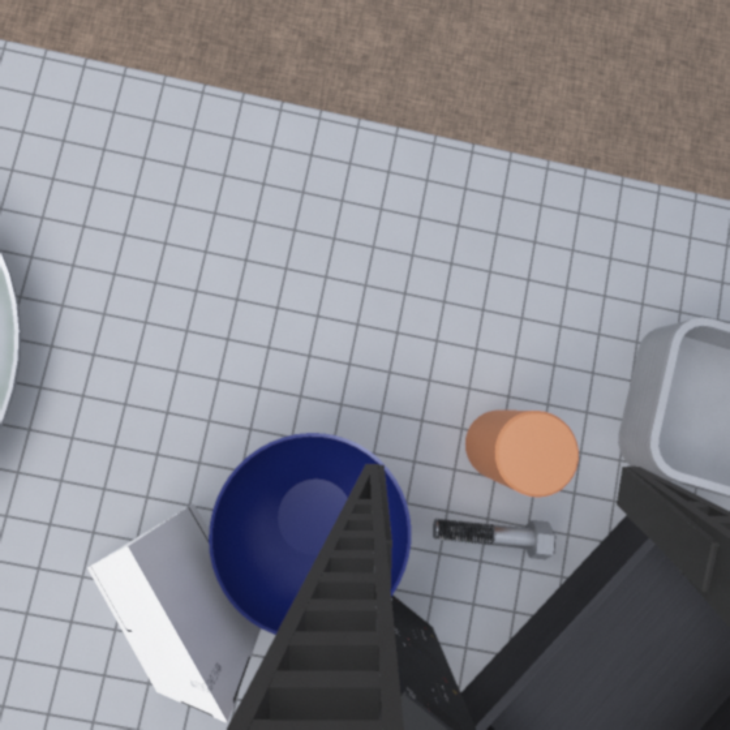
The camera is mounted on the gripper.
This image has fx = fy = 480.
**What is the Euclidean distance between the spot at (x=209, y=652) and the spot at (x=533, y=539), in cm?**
17.7 cm

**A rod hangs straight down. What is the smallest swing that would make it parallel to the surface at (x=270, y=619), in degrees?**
9 degrees

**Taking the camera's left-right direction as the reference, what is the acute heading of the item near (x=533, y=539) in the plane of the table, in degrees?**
7 degrees

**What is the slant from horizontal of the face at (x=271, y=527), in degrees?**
33 degrees

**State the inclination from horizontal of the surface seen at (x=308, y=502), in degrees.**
0 degrees

